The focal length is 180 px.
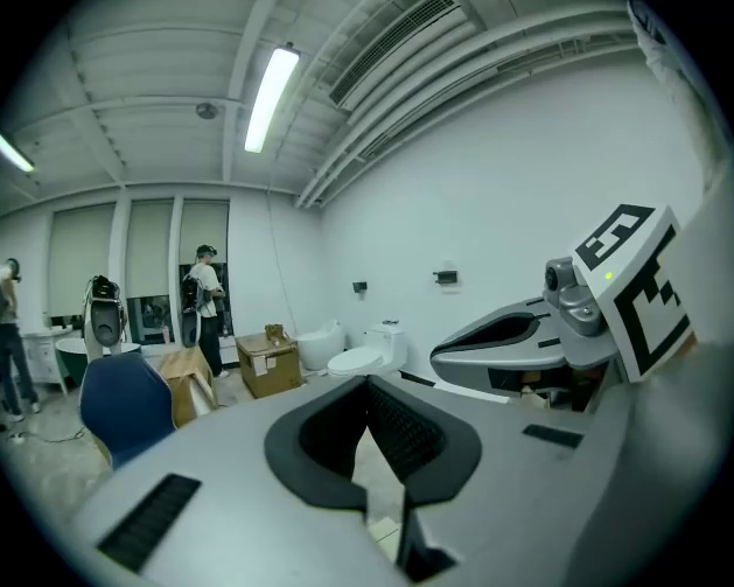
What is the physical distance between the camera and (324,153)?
214.6cm

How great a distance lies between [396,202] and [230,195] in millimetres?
2669

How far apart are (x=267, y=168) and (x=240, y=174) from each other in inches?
17.88

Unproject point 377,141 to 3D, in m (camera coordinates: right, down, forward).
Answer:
(0.129, -1.822, 1.719)

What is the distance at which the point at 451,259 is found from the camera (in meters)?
1.47

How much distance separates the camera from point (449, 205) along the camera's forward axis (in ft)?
4.62

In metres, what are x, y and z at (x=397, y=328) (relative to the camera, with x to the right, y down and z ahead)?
(0.303, 0.351, 1.735)

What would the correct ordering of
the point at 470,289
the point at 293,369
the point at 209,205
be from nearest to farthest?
the point at 470,289 → the point at 293,369 → the point at 209,205

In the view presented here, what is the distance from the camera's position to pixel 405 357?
169.1cm

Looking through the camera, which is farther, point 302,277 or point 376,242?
point 302,277

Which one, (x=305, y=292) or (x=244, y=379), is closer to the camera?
(x=244, y=379)

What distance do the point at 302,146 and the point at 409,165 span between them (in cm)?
151.9

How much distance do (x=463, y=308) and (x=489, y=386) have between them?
1.52 m

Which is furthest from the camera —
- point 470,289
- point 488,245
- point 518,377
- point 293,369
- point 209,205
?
point 209,205

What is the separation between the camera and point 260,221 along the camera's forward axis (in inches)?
101.51

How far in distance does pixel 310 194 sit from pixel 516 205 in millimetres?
2949

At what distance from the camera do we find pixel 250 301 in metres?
2.47

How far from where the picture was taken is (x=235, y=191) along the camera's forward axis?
2.28 m

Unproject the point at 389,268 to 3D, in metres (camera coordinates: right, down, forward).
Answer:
(0.258, -0.286, 2.033)

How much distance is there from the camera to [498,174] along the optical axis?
1.04 meters

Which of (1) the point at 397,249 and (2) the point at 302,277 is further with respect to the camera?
(2) the point at 302,277

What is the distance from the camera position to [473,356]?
0.356 ft

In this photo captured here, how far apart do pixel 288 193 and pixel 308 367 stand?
2.88 metres
